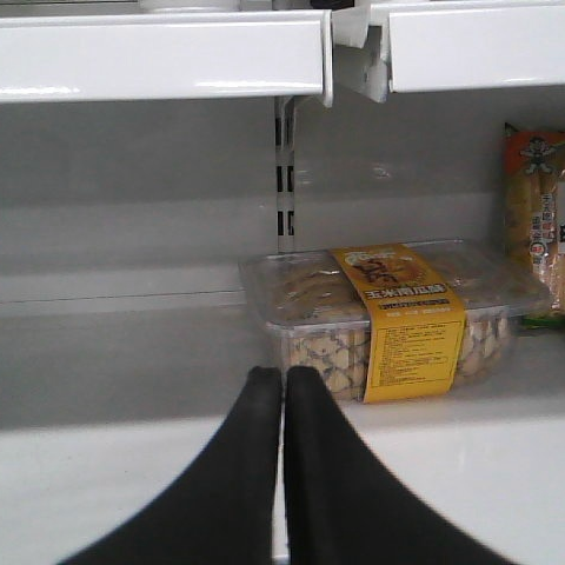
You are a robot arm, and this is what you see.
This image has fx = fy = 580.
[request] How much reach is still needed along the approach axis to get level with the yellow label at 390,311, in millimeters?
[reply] 297 millimeters
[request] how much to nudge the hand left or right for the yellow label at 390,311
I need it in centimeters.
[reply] 8.2 centimeters right
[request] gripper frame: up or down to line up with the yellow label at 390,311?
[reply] down
